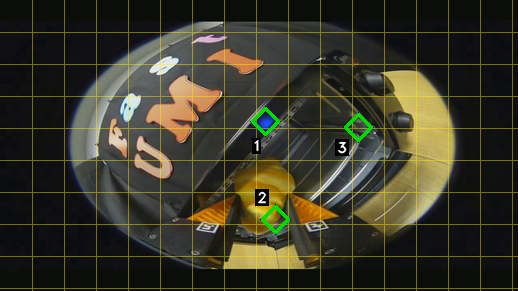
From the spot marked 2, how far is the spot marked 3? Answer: It's about 162 mm.
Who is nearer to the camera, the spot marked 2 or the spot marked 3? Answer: The spot marked 2 is nearer the lens.
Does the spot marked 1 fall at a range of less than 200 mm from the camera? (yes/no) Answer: yes
